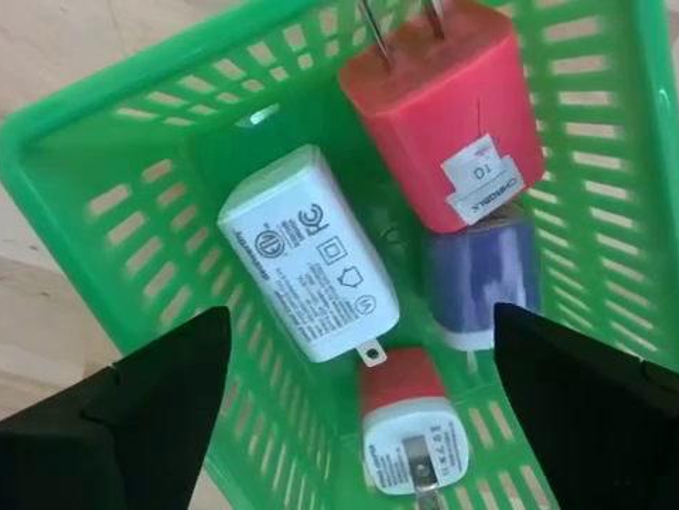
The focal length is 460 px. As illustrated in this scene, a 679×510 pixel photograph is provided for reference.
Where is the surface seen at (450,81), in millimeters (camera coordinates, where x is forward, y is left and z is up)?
(89, -21, 34)

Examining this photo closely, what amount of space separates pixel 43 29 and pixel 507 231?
133 millimetres

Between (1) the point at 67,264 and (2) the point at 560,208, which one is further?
(2) the point at 560,208

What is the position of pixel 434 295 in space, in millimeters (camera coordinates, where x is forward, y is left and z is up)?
(129, -26, -11)

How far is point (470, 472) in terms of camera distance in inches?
5.99

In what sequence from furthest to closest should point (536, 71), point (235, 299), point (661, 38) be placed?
point (235, 299) > point (536, 71) > point (661, 38)

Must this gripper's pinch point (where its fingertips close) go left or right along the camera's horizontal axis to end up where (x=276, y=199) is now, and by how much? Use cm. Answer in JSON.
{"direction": "left", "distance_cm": 2.2}

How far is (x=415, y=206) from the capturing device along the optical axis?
108 millimetres

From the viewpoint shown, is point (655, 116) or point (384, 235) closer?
point (655, 116)

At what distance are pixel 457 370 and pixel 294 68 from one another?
0.378ft

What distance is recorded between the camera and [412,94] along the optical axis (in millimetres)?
91

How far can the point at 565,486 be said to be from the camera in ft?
0.268

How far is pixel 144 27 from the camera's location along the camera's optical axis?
12.1 cm

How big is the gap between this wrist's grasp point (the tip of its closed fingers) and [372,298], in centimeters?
0.8

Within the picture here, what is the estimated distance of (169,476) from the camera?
7.4cm

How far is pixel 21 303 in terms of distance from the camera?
15.0 centimetres

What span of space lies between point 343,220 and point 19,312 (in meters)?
0.122

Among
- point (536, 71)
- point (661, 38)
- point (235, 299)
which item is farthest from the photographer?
point (235, 299)

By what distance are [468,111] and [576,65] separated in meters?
0.029

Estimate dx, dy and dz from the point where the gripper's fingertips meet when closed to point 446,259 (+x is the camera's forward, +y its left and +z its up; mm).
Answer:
(11, -20, 16)

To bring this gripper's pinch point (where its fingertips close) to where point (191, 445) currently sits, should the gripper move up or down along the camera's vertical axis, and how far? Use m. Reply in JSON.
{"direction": "down", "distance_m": 0.017}

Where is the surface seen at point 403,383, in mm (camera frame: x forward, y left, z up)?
(141, -20, -39)

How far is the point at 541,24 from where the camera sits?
0.103 metres

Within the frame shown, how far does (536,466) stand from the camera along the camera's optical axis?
5.81 inches

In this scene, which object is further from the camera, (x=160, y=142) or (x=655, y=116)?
(x=160, y=142)

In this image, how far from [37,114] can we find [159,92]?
20mm
